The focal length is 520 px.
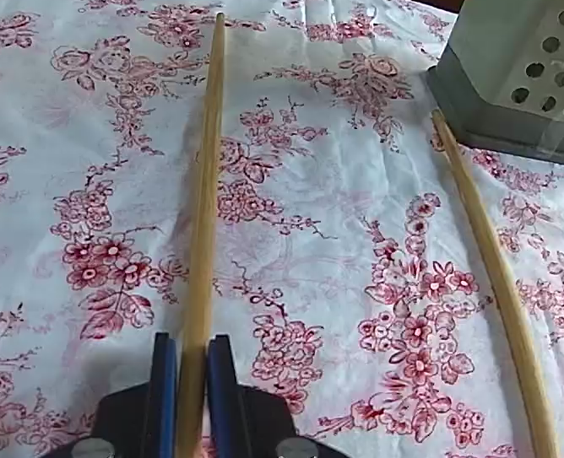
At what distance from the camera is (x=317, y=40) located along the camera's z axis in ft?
0.78

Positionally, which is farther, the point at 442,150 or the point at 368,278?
the point at 442,150

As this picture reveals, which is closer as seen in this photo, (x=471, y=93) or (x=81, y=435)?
(x=81, y=435)

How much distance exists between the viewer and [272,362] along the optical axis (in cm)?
12.9

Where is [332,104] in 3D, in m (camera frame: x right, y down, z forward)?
(0.021, -0.050, 0.207)

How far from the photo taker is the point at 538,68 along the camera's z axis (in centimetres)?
19.1

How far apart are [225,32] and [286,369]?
0.16 metres

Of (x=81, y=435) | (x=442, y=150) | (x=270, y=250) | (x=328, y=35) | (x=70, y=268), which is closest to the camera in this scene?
(x=81, y=435)

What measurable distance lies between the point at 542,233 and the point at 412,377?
9.7 cm

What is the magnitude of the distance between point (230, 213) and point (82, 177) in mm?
47

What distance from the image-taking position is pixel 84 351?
11.7 cm

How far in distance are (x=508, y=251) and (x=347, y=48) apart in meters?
0.12

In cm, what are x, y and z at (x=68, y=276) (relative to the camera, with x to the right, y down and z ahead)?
(-5.6, 1.3, 12.8)

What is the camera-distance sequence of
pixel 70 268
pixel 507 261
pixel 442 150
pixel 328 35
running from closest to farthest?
pixel 70 268, pixel 507 261, pixel 442 150, pixel 328 35

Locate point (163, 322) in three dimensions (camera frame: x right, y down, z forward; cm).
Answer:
(-3.0, 2.4, 12.8)

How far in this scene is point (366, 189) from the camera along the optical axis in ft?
0.59

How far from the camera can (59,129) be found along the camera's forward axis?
0.528ft

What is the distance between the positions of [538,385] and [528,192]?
0.314ft

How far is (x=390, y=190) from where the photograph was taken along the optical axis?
182 millimetres

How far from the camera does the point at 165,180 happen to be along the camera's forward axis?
158 mm

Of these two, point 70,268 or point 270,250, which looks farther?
point 270,250

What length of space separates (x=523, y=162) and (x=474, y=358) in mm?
114

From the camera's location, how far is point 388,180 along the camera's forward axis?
18.6 cm
